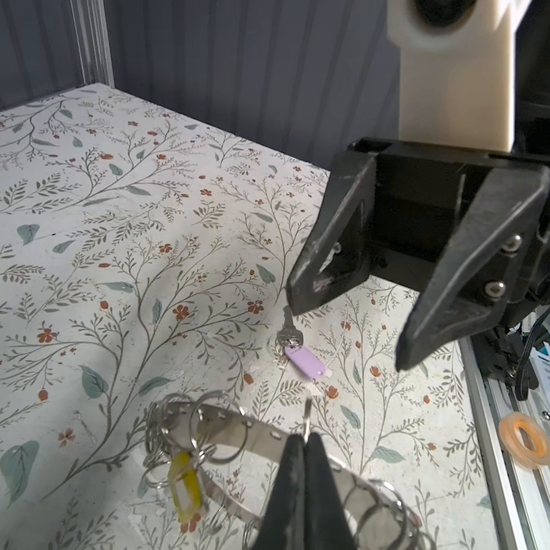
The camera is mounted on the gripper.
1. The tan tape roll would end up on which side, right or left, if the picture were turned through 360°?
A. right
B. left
A. right
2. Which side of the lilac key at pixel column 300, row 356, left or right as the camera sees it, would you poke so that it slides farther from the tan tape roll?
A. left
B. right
B. right
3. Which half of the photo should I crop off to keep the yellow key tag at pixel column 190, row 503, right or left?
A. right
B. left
A. right
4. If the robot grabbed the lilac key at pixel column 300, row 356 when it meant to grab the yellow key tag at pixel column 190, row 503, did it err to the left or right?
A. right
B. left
A. right
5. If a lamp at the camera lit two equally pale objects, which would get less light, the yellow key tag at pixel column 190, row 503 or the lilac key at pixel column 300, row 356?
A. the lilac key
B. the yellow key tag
A. the lilac key
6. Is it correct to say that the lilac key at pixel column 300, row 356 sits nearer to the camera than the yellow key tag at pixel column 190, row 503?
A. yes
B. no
B. no
